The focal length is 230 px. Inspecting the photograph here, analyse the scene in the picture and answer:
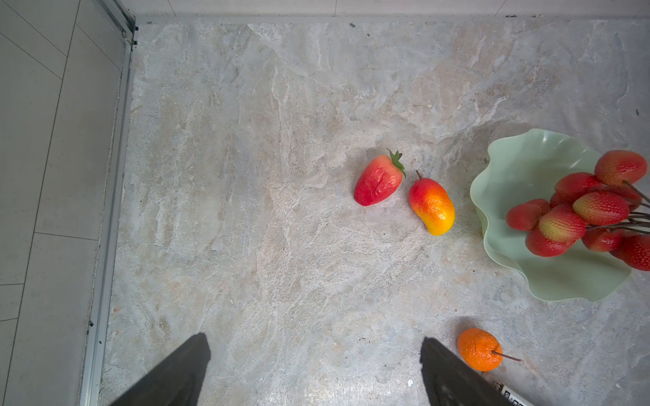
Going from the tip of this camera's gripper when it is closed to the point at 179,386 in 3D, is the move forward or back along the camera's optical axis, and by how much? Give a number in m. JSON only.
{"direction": "back", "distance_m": 0.025}

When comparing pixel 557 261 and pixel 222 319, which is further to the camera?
pixel 557 261

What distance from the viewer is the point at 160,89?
1.218 feet

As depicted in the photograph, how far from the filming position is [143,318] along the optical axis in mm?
305

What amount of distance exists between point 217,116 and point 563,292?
0.56 m

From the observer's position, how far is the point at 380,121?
14.91 inches

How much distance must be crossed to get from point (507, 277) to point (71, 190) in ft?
2.12

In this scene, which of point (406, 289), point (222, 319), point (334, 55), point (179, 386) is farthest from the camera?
point (334, 55)

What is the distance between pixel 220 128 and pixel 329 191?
0.645ft

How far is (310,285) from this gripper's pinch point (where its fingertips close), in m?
0.24

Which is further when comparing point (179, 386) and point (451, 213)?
point (451, 213)

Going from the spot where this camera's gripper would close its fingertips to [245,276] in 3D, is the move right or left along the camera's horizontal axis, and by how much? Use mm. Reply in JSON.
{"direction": "left", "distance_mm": 104}

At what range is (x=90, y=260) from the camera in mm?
335

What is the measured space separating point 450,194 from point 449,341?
0.20 meters

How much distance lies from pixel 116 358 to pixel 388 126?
49.9 cm

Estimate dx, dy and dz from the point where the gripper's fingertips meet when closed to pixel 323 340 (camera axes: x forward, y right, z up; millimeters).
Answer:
(217, 5, -123)

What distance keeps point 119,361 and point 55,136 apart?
294mm

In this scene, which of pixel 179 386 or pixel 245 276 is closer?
pixel 179 386

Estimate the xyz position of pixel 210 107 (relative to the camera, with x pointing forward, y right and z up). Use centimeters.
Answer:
(36.7, -17.5, 14.9)

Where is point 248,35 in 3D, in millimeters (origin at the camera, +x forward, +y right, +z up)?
(397, -123, 280)

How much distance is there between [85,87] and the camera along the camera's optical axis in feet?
1.13

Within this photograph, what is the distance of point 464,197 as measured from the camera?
363 mm

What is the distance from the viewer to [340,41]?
0.40m

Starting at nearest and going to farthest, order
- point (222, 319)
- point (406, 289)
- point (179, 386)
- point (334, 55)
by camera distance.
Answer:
point (179, 386) < point (222, 319) < point (406, 289) < point (334, 55)

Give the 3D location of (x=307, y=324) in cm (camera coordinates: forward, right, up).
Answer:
(31.5, -1.6, -15.4)

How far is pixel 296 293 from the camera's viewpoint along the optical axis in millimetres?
322

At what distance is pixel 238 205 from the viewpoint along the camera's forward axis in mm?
339
